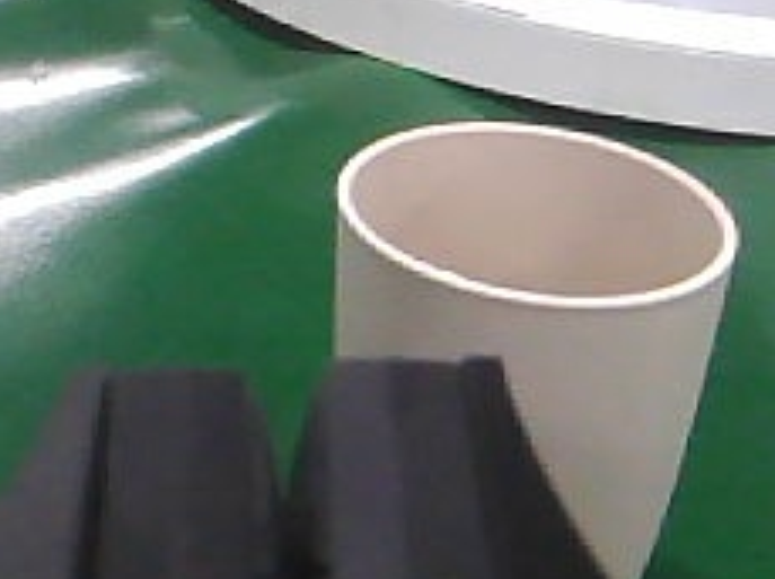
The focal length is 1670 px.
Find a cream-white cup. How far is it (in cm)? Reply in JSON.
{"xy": [560, 255], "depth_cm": 36.3}
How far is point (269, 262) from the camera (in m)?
0.507
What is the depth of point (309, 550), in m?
0.097
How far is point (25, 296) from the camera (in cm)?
48.1
